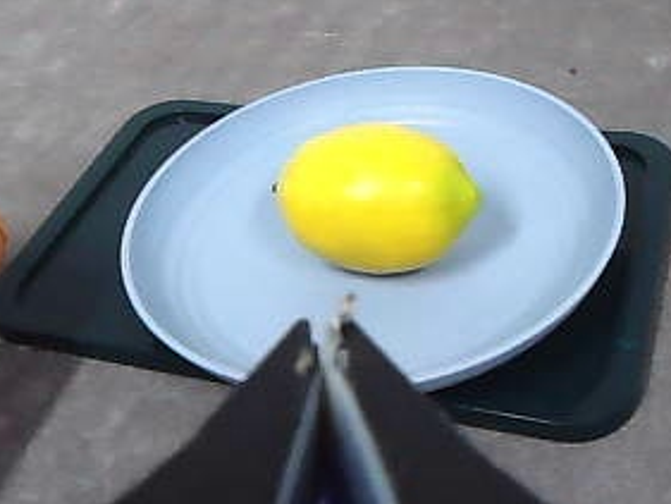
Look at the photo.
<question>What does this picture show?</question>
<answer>A yellow lemon sits on a light-blue plate resting on a dark tray on a grey surface, with the dark tips of a gripper in front.</answer>
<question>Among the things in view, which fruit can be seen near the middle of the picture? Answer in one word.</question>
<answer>Lemon</answer>
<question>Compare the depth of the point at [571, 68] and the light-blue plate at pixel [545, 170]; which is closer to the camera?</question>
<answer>The light-blue plate at pixel [545, 170].</answer>
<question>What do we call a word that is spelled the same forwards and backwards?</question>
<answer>It is called a palindrome.</answer>
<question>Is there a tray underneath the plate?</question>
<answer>Yes, a dark tray is underneath the plate.</answer>
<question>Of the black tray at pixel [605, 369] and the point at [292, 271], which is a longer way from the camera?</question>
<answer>The point at [292, 271].</answer>
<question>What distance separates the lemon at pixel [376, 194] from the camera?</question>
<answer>385 mm.</answer>
